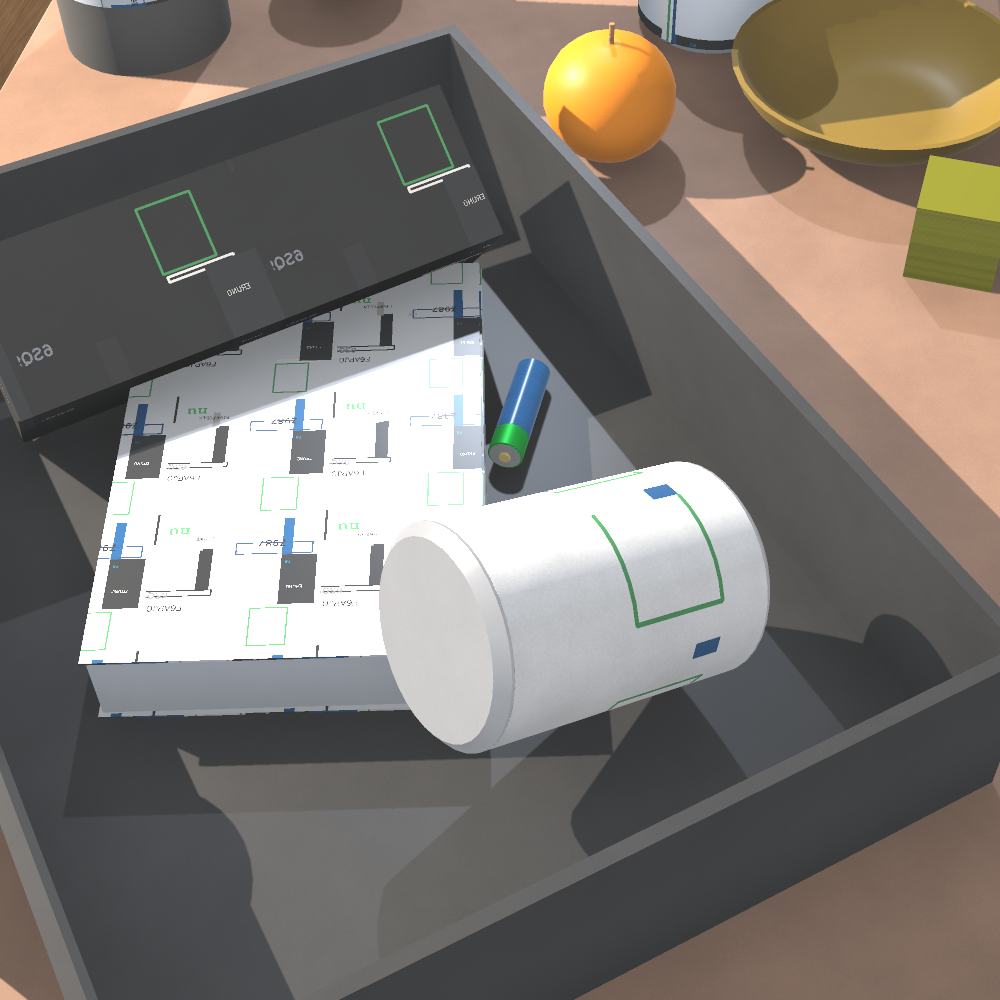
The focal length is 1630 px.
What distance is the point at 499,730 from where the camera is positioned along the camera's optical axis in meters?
0.488

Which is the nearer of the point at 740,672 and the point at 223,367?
the point at 740,672

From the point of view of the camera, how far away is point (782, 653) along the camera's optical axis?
0.591m

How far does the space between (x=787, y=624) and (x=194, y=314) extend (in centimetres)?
25.3

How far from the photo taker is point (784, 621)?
1.971ft

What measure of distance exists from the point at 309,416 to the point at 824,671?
0.710ft

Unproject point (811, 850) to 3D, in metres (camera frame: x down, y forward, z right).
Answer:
(0.112, 0.520, 0.099)

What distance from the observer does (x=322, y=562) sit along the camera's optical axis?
58.2 centimetres

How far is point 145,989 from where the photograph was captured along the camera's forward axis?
0.511 meters

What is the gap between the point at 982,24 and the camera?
81.1 centimetres

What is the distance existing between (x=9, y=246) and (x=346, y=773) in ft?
0.771

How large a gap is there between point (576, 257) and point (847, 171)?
6.54 inches

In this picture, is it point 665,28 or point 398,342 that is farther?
point 665,28

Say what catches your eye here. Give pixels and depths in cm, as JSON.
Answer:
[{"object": "battery", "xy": [519, 413], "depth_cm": 65.6}, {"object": "can", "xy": [571, 602], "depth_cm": 48.8}]

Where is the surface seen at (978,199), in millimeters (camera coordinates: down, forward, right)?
(-130, 704, 206)

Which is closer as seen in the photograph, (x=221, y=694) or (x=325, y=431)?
(x=221, y=694)

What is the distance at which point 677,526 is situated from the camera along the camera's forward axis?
517mm

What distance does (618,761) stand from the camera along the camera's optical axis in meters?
0.562
